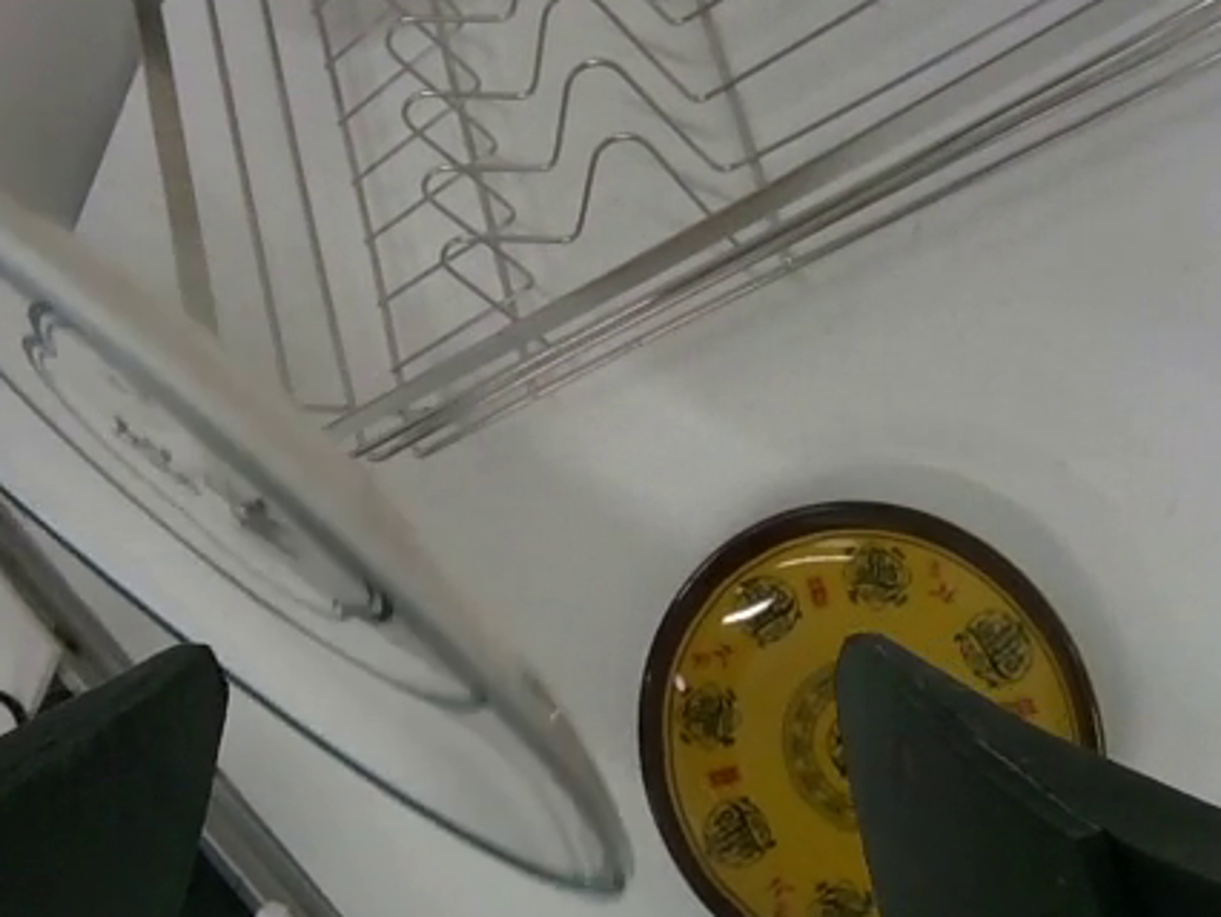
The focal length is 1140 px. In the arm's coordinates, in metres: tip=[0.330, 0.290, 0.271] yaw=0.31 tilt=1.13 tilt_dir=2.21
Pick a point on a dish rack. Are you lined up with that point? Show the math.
Dish rack: pixel (534, 156)
Where the gripper would land if lowered straight down: (998, 677)
Error right in the image ≈ -0.162 m
Error up in the image ≈ 0.209 m
Image right, in the arm's axes = (cos(yaw), sin(yaw)) = (cos(0.31), sin(0.31)) = (0.952, 0.305)
Image up, in the arm's axes = (-sin(yaw), cos(yaw)) = (-0.305, 0.952)
Move = error right · image right + error up · image up = -0.162 · (0.952, 0.305) + 0.209 · (-0.305, 0.952) = (-0.218, 0.150) m
Target = tip + move = (0.330, 0.290) + (-0.218, 0.150) = (0.112, 0.440) m
Length of the move = √((-0.218)² + 0.150²) = 0.265 m
Lined up (within 0.02 m)? 0.265 ≥ 0.02, so no
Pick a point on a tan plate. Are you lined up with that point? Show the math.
Tan plate: pixel (738, 706)
Where the gripper would land if lowered straight down: (998, 677)
Error right in the image ≈ -0.084 m
Error up in the image ≈ -0.008 m
Image right, in the arm's axes = (cos(yaw), sin(yaw)) = (cos(0.31), sin(0.31)) = (0.952, 0.305)
Image up, in the arm's axes = (-sin(yaw), cos(yaw)) = (-0.305, 0.952)
Move = error right · image right + error up · image up = -0.084 · (0.952, 0.305) + (-0.008) · (-0.305, 0.952) = (-0.078, -0.033) m
Target = tip + move = (0.330, 0.290) + (-0.078, -0.033) = (0.252, 0.257) m
Length of the move = √((-0.078)² + (-0.033)²) = 0.085 m
Lined up (within 0.02 m)? 0.085 ≥ 0.02, so no
